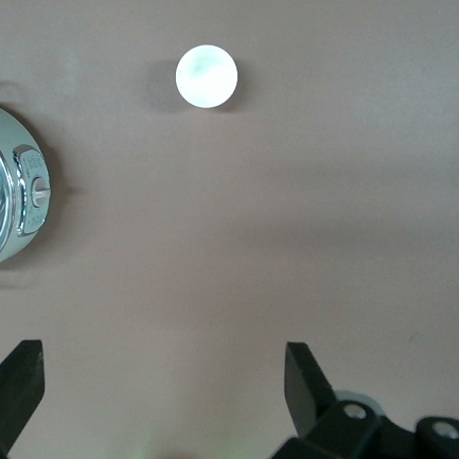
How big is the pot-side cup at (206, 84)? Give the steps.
Physical size ≈ 7.8 cm
Edge pixels: (206, 45), (206, 108)
Size in the image = 108 − 45 = 63 px
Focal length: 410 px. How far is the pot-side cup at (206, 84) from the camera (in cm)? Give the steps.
Distance from the camera = focal length × physical size / size in the image = 410 × 7.8 / 63 = 50.8 cm
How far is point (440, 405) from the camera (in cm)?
68.5
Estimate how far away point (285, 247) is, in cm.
64.2
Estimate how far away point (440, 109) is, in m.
0.595
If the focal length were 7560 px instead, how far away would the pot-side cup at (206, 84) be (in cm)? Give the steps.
Distance from the camera = focal length × physical size / size in the image = 7560 × 7.8 / 63 = 936.0 cm
